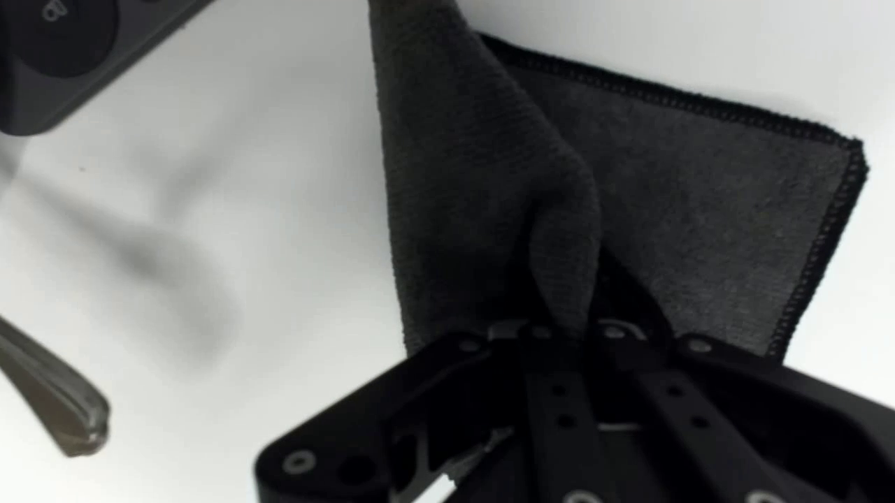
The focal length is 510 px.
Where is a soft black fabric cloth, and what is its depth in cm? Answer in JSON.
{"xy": [561, 161], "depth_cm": 15.0}
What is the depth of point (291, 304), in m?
0.182
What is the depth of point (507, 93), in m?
0.150
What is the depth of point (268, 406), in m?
0.190
